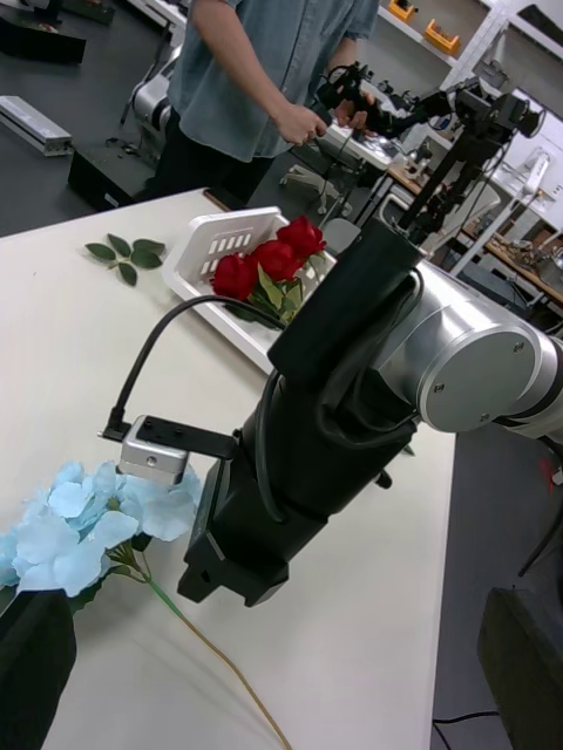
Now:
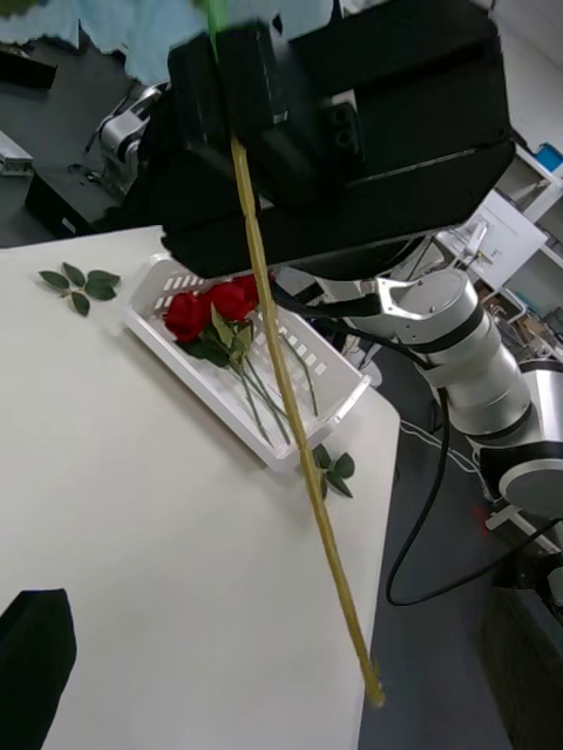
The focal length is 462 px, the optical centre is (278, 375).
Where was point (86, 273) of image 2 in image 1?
[131, 243]
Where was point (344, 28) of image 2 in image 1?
moved
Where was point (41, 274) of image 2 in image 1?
[88, 247]
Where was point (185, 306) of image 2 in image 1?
[232, 268]
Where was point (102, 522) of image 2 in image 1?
hidden
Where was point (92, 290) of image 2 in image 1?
[138, 259]
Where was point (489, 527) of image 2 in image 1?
[556, 482]
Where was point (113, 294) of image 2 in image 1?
[159, 262]
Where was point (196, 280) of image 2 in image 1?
[240, 241]
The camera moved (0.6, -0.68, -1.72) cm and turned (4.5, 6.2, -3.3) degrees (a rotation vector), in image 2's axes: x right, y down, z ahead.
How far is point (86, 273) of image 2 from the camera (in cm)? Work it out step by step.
In image 1: (131, 243)
Lens distortion: small
Without the rotation = (131, 243) rotated by (-4.5, -6.2, 3.3) degrees = (85, 267)
Shift in y = 267 - 273 = -6 px, too small to triangulate
Estimated depth ≈ 75.8 cm
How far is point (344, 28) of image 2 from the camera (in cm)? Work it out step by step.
In image 1: it moved, so can't triangulate
Estimated depth ≈ 13.4 cm
